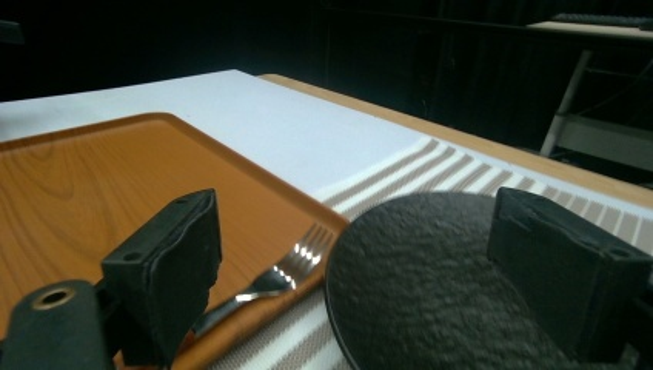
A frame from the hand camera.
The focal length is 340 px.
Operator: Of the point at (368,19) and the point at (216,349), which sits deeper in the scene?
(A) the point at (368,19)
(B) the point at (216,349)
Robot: A
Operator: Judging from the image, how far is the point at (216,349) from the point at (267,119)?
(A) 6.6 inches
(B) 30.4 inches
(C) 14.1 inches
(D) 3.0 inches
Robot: C
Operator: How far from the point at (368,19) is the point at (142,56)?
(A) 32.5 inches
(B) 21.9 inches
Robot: A
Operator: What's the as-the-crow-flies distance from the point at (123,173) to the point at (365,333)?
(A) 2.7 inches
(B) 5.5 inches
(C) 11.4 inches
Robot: C
